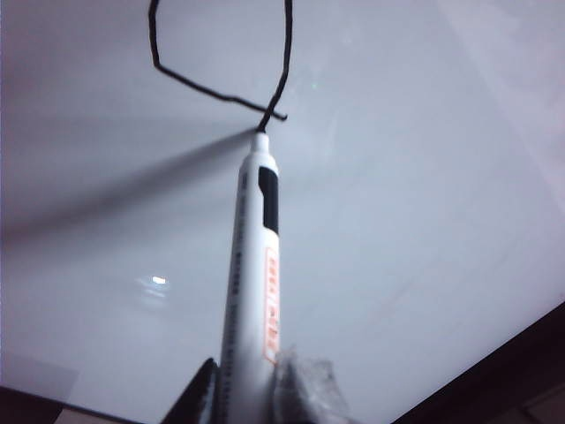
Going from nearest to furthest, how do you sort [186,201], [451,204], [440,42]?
[440,42] < [451,204] < [186,201]

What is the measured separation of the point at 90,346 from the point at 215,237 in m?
0.200

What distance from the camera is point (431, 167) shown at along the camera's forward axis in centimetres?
16.5

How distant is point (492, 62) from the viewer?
13.3 cm

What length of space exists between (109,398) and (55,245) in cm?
25.3

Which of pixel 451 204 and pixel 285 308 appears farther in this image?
pixel 285 308

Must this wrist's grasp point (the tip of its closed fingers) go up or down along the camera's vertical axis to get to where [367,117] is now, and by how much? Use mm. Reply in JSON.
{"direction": "up", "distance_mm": 73}

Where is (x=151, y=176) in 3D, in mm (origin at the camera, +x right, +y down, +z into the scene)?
(-65, -16, 191)

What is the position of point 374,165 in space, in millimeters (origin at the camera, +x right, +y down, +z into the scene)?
(36, -19, 168)

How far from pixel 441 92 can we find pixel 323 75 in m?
0.042

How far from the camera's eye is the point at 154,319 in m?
0.287

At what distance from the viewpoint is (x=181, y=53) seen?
0.479 feet

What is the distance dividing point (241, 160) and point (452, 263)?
4.62 inches

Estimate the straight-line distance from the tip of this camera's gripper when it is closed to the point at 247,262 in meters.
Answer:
0.029

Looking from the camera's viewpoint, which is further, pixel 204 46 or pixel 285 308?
pixel 285 308

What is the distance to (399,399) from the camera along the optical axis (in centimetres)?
31.9

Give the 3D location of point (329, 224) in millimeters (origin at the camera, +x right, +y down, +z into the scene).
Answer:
(21, 7, 196)

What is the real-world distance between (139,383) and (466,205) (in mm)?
338

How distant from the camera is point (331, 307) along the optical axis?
245 millimetres

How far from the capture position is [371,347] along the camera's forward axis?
27.1cm

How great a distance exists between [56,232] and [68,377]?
23.3 centimetres

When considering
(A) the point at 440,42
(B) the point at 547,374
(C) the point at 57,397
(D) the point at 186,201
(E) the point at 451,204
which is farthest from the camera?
(C) the point at 57,397

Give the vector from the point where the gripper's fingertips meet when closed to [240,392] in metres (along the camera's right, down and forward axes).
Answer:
(-0.001, 0.002, -0.010)

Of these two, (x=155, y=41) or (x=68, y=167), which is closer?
(x=155, y=41)

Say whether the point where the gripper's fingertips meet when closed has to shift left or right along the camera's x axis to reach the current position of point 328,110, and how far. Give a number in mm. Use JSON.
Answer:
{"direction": "right", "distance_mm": 25}

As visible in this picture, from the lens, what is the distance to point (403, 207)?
0.182m

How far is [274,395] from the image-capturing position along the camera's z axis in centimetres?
8.2
